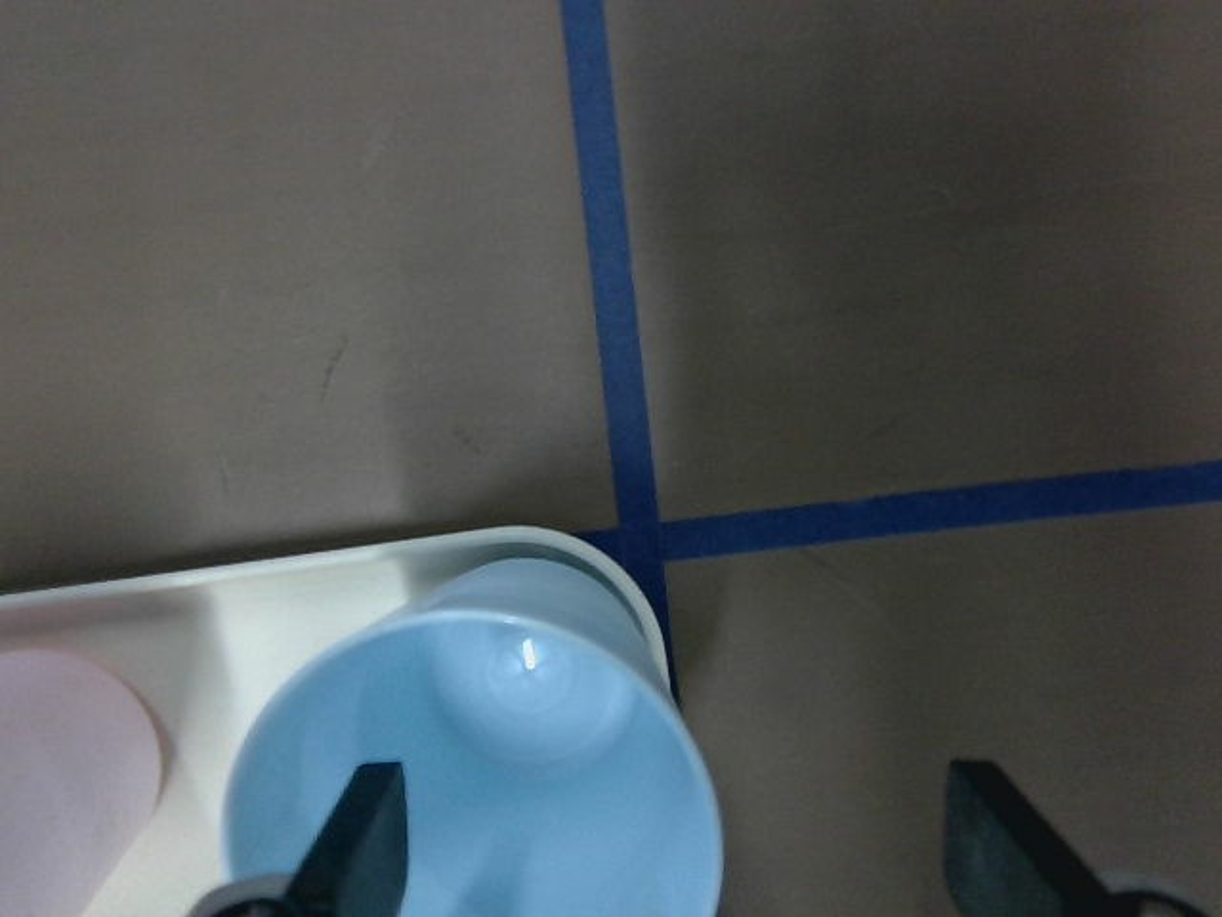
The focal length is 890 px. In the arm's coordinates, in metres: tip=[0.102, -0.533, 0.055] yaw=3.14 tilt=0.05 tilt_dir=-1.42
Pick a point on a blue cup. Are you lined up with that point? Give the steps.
Blue cup: pixel (516, 692)
Spot straight below the gripper: (684, 779)
Error right in the image ≈ -0.038 m
Error up in the image ≈ -0.002 m
Image right, in the arm's axes = (cos(yaw), sin(yaw)) = (cos(3.14), sin(3.14)) = (-1.000, 0.002)
Image up, in the arm's axes = (-sin(yaw), cos(yaw)) = (-0.002, -1.000)
Move = error right · image right + error up · image up = -0.038 · (-1.000, 0.002) + (-0.002) · (-0.002, -1.000) = (0.038, 0.002) m
Target = tip + move = (0.102, -0.533) + (0.038, 0.002) = (0.140, -0.531) m
Length of the move = √(0.038² + 0.002²) = 0.038 m
Lined up (within 0.02 m)? 0.038 ≥ 0.02, so no
